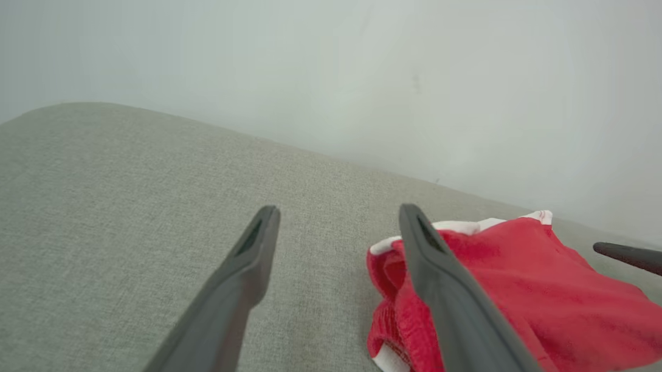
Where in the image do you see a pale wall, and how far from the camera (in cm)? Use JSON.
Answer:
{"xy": [370, 50], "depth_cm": 44.8}

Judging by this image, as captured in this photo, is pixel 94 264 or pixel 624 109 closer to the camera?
pixel 94 264

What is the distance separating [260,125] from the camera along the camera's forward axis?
0.529m

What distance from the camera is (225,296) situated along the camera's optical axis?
0.231 feet

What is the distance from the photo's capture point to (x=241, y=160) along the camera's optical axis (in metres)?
0.299

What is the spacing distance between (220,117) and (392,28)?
323 mm

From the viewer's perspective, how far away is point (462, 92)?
0.480m

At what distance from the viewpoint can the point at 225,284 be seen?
7.3cm

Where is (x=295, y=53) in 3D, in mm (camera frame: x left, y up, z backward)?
(56, 208, -457)

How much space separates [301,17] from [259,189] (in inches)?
11.84

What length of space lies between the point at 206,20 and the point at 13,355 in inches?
17.79

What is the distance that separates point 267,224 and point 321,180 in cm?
21.3

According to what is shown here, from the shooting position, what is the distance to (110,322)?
0.156 meters

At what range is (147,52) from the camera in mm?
471

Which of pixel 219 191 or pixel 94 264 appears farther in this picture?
pixel 219 191

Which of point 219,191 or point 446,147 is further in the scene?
point 446,147

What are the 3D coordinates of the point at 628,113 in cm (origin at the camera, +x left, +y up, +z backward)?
(-51.3, 12.4, -48.5)

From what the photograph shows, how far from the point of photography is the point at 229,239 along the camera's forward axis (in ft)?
0.706

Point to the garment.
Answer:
(528,287)
